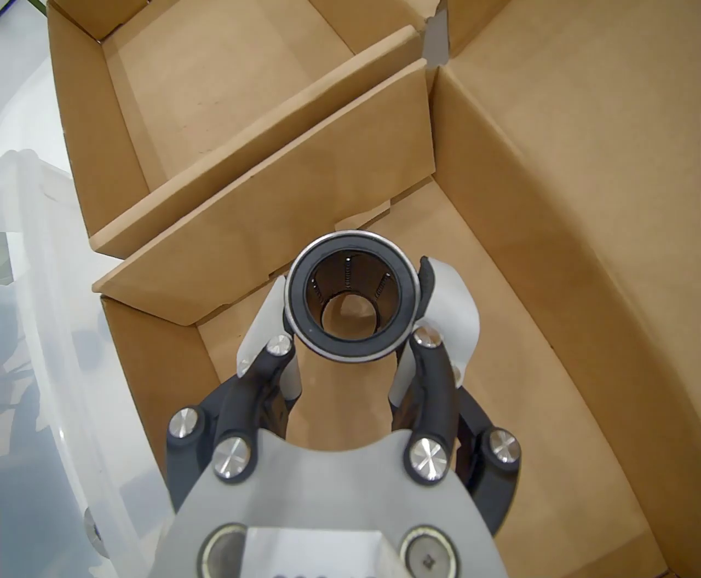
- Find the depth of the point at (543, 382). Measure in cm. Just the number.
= 14.5
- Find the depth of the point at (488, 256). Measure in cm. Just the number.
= 15.8
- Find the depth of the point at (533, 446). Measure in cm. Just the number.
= 14.2
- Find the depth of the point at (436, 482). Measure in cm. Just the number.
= 5.3
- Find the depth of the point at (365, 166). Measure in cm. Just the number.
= 14.0
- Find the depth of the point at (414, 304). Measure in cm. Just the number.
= 10.1
